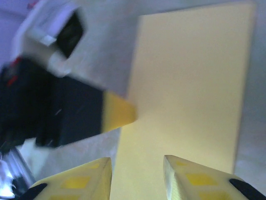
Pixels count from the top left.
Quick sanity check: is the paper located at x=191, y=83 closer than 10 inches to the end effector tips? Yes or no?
Yes
